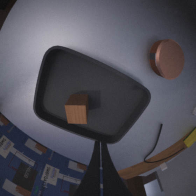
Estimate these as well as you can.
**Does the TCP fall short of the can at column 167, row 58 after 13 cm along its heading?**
no

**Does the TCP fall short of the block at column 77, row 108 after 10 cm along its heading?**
no

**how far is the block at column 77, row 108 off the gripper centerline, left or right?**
37 mm to the left

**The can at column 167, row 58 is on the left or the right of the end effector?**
right

